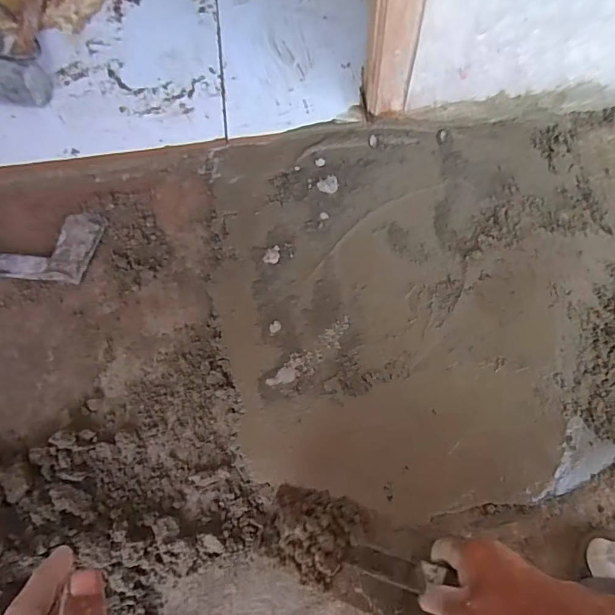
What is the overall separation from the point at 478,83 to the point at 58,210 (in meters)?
0.672

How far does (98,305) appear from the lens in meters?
0.685

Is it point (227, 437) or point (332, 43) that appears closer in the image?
point (227, 437)

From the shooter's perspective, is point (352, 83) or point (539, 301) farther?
point (352, 83)

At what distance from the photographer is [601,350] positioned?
0.604 metres

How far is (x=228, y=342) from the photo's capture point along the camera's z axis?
645mm

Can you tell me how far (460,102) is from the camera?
70.7 centimetres

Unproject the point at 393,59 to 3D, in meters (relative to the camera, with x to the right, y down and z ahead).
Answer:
(0.118, -0.329, 0.627)

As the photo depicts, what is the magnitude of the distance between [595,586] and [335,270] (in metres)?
0.527

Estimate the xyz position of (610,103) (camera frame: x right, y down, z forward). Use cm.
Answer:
(50.2, -33.3, 74.2)

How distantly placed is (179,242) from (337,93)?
34.8 centimetres

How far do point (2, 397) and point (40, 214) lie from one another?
0.290 m

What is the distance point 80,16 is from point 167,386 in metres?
0.644

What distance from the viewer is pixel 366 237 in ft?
2.227

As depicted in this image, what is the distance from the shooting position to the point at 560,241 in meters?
0.657

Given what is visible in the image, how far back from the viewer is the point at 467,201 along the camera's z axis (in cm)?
69.5

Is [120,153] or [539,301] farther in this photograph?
[120,153]

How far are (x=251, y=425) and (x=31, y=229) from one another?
47.2 cm

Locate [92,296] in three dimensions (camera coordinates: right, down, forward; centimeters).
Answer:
(-31.8, -1.3, 69.1)

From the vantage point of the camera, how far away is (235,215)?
0.710 metres

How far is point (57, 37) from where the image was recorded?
0.810 metres

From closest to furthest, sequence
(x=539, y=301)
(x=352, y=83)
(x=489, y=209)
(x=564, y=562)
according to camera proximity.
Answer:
(x=564, y=562), (x=539, y=301), (x=489, y=209), (x=352, y=83)

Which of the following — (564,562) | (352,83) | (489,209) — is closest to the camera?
(564,562)
